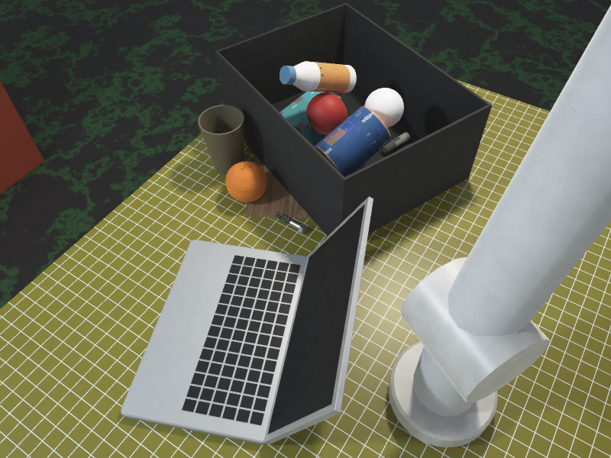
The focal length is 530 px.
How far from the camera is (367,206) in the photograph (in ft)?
2.379

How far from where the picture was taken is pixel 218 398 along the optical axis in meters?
0.726

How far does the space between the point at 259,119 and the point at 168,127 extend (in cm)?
133.6

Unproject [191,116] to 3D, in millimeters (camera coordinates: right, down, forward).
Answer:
(-477, -470, 2208)

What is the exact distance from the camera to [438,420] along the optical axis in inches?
26.79

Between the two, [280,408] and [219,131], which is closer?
[280,408]

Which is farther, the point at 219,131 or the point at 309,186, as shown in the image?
the point at 219,131

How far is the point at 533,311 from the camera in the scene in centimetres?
49.5

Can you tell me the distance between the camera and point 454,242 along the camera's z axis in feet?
2.965

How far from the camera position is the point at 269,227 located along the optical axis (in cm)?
93.1

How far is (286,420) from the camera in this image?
0.651 meters

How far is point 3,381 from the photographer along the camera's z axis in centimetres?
76.0

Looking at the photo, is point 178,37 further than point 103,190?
Yes

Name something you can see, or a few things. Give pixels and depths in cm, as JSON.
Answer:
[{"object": "bottle", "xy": [319, 77], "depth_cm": 89.6}, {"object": "battery", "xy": [396, 143], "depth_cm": 103.2}, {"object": "can", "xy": [354, 140], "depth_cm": 83.5}, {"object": "bolt", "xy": [292, 222], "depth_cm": 92.0}]

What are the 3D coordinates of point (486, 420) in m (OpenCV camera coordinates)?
(0.232, 0.247, 0.680)

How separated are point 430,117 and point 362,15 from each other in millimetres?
247

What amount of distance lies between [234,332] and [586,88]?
58.0cm

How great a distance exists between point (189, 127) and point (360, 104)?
1199mm
